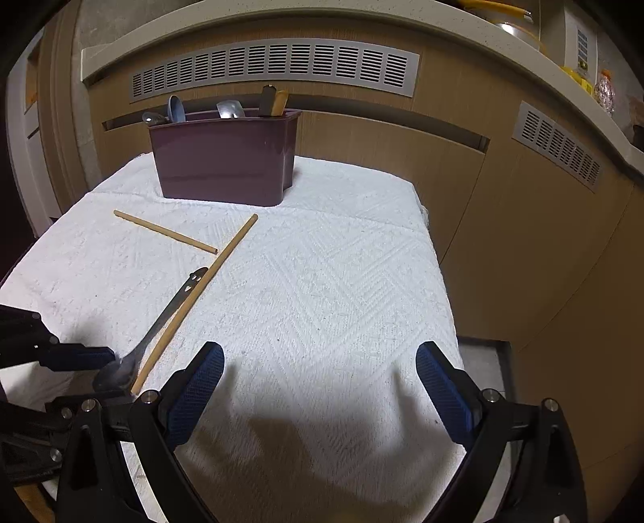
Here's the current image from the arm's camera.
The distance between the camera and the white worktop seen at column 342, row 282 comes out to 20.0 cm.
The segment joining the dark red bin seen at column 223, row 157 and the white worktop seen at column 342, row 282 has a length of 18.6 cm.
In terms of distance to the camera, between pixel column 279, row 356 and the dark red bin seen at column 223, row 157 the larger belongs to the dark red bin seen at column 223, row 157.
